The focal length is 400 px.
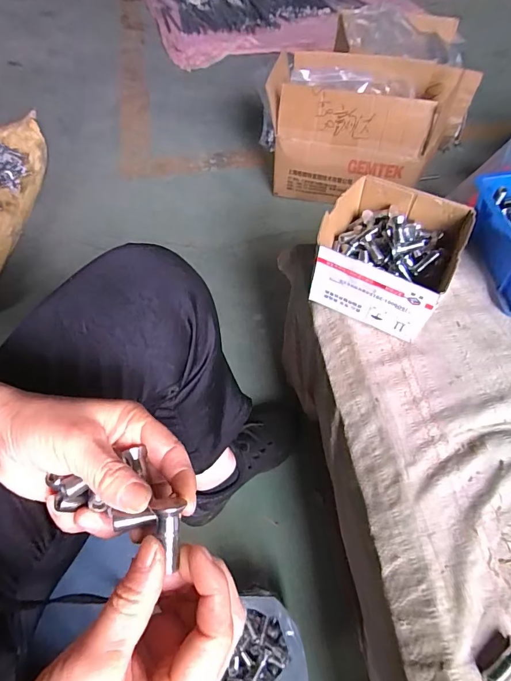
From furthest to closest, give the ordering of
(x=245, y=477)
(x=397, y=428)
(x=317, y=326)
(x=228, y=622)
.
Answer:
1. (x=245, y=477)
2. (x=317, y=326)
3. (x=397, y=428)
4. (x=228, y=622)

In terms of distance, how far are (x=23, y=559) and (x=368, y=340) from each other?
38.6cm

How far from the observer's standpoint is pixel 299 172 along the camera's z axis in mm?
1032

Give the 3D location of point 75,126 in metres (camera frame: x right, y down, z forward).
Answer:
(-0.596, -0.708, 1.330)

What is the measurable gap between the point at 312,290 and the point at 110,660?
374mm

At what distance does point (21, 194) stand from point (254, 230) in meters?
0.66

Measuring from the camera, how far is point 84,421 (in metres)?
0.23

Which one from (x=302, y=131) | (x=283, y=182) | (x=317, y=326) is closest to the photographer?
(x=317, y=326)

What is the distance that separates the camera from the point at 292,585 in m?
0.58

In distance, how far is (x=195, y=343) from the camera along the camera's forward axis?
14.36 inches

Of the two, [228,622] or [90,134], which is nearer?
[228,622]

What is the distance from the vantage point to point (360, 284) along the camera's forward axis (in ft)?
1.36

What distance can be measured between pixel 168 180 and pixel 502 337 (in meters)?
1.01

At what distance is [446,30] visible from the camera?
1.19 metres

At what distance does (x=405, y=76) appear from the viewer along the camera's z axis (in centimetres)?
100.8

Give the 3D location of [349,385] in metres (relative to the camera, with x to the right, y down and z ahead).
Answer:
(0.098, 0.047, 0.420)

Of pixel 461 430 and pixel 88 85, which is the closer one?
pixel 461 430

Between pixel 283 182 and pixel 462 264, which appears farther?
pixel 283 182

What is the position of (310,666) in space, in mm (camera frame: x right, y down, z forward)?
(74, 440, 541)

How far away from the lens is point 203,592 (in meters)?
0.19

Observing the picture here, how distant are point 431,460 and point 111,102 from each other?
156.0 cm

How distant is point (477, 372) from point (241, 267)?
2.129ft

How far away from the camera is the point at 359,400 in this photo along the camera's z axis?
0.41 metres
